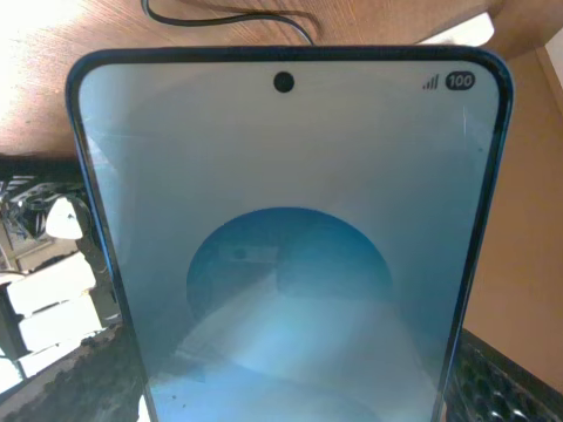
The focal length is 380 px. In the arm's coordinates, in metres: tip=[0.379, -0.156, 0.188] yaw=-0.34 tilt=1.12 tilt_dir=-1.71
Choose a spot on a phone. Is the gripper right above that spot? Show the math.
Phone: pixel (289, 235)
Where the gripper would land: (295, 346)
Offset right in the image ≈ 0.010 m
Offset up in the image ≈ 0.023 m
Image right, in the arm's axes = (cos(yaw), sin(yaw)) = (cos(-0.34), sin(-0.34)) = (0.943, -0.333)
Image up, in the arm's axes = (-sin(yaw), cos(yaw)) = (0.333, 0.943)
Move = offset right × image right + offset up × image up = 0.010 × (0.943, -0.333) + 0.023 × (0.333, 0.943) = (0.017, 0.018) m
Goal = tip + move = (0.379, -0.156) + (0.017, 0.018) = (0.396, -0.138) m
Length of the move = √(0.017² + 0.018²) = 0.025 m
Lined up (within 0.02 m)? 0.025 ≥ 0.02, so no
